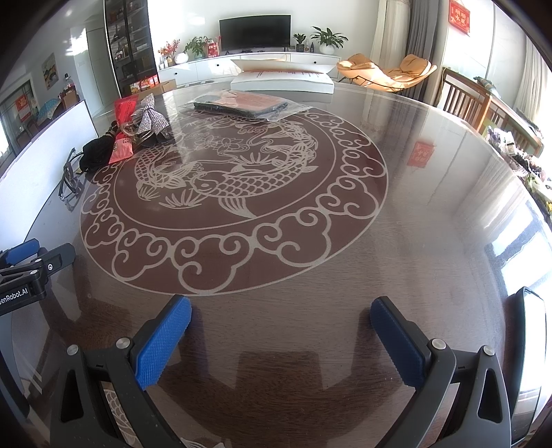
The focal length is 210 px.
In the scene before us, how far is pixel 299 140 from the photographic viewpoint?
222mm

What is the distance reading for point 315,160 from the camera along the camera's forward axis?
0.198 metres

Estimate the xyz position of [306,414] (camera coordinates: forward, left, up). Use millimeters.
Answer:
(79, -14, -91)

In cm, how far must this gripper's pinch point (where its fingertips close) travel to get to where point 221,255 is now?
4.6

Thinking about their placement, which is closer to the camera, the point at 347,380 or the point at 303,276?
the point at 347,380

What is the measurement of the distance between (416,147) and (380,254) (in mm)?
208

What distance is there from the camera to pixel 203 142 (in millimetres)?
223

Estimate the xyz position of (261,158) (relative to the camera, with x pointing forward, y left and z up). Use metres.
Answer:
(0.198, 0.018, 0.077)

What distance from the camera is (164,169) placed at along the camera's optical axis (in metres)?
0.194

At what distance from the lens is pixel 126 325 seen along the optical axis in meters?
0.102

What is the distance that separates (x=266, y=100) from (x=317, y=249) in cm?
26.2

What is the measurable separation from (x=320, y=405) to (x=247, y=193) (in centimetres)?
15.6

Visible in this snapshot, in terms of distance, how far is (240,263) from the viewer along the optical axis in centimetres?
13.2

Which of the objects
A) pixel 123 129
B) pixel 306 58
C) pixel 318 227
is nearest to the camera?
pixel 318 227

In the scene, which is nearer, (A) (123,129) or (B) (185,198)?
(B) (185,198)

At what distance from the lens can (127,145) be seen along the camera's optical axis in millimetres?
214

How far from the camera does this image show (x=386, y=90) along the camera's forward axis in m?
1.457

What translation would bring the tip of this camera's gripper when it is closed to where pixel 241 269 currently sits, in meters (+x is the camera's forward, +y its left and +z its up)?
(0.000, 0.025, 0.016)

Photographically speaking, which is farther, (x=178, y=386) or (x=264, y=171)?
(x=264, y=171)

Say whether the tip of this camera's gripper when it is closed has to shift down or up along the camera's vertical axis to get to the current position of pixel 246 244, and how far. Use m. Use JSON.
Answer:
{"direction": "up", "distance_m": 0.031}

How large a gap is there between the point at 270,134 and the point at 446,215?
0.209 metres

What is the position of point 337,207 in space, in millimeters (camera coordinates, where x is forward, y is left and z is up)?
(160, -45, 23)

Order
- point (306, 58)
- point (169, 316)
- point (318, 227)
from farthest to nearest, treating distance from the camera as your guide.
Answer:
point (306, 58) → point (318, 227) → point (169, 316)

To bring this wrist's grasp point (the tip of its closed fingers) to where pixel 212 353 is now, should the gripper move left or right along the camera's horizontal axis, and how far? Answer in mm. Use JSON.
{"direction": "left", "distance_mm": 37}

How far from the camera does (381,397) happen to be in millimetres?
81

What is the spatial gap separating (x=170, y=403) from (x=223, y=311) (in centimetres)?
6.7

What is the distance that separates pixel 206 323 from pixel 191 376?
34 mm
